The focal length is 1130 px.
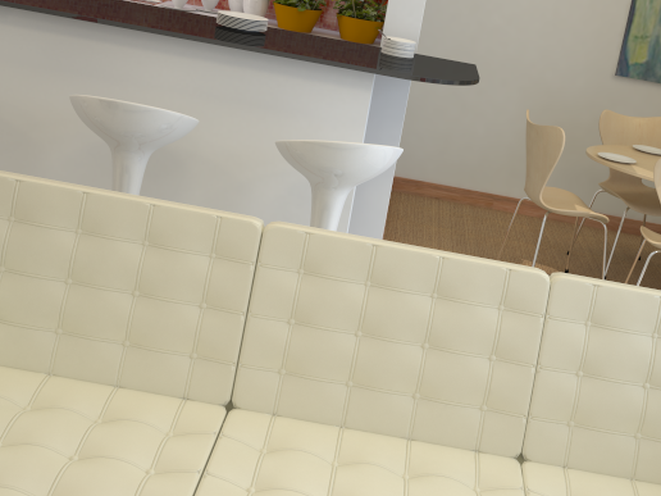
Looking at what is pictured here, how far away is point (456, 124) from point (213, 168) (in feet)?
10.8

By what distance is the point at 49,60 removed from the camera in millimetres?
4406

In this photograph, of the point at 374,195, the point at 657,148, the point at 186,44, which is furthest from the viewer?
the point at 657,148

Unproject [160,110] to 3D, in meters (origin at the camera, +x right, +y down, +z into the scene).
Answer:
(-0.57, -0.47, 3.86)

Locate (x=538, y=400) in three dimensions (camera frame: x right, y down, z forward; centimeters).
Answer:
(55, 40, 301)

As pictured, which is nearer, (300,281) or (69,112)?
(300,281)

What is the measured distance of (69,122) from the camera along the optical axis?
4465 millimetres

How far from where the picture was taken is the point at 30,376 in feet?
9.97

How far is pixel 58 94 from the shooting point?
175 inches

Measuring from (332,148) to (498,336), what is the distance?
107 cm

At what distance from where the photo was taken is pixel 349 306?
303 centimetres

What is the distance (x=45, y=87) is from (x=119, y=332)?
1.70 meters

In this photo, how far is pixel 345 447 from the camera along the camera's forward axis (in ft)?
9.65

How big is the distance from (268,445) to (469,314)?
0.62 m

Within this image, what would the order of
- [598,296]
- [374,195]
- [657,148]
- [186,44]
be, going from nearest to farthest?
[598,296], [186,44], [374,195], [657,148]

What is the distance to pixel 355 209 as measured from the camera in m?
5.11

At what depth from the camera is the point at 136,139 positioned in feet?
12.9

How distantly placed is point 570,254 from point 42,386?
13.0 feet

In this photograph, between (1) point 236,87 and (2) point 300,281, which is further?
(1) point 236,87

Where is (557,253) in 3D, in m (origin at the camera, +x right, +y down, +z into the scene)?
(1.37, 0.03, 6.79)

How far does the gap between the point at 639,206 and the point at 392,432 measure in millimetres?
3750

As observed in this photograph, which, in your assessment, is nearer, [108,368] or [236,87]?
[108,368]

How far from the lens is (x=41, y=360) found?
3.07 m
